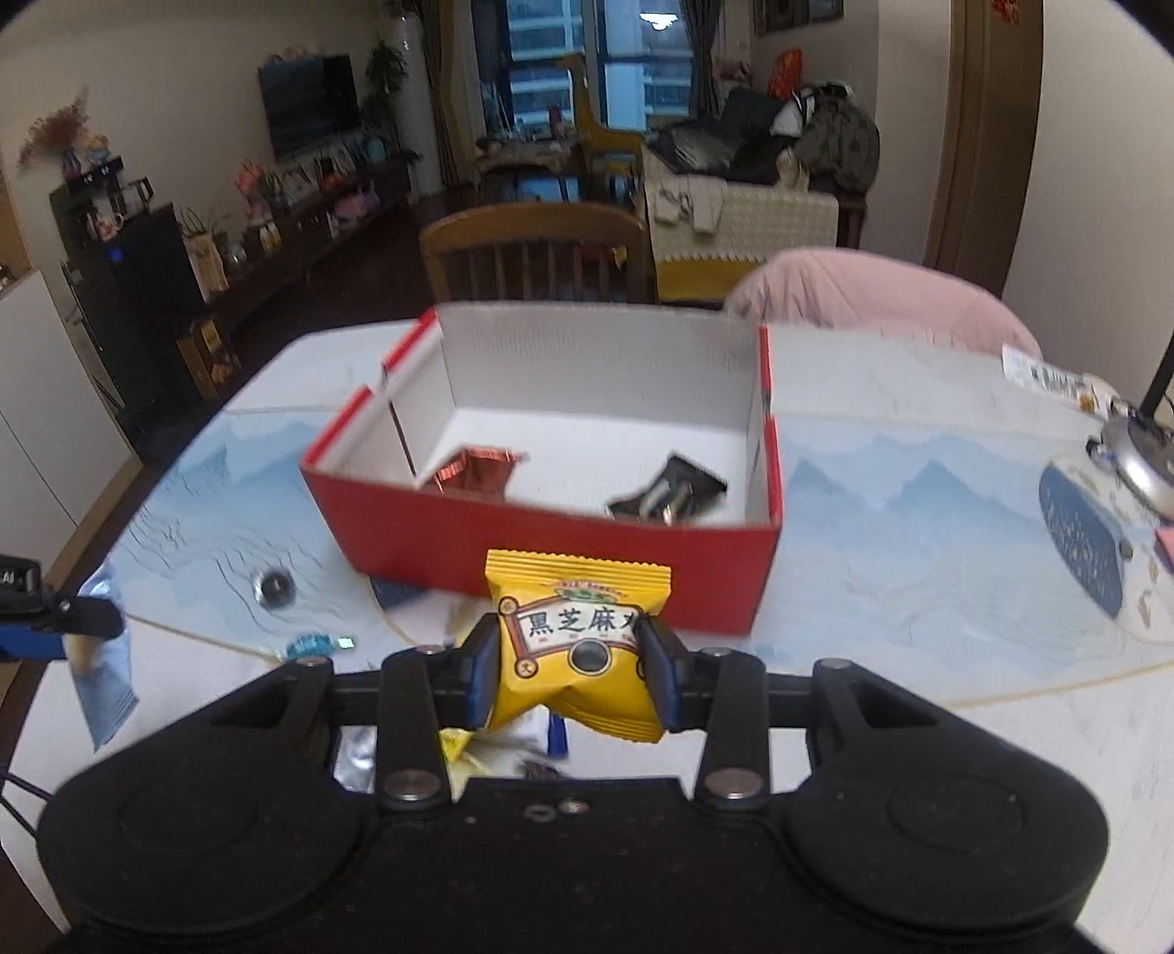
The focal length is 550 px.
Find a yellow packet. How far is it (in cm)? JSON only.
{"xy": [569, 614], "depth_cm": 14.0}
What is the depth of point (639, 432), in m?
0.473
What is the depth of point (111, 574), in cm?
39.4
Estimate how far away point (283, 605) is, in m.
0.365
